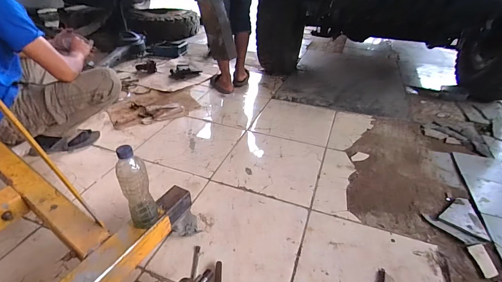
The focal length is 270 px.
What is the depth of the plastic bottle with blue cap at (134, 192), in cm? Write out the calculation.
Edge pixels: (123, 144), (148, 228)
Actual size ≈ 20.8 cm
Size in pixels = √((148 - 123)² + (228 - 144)²) = 88 px
Distance from the camera = focal length × actual size / size in pixels = 270 × 20.8 / 88 = 63.8 cm
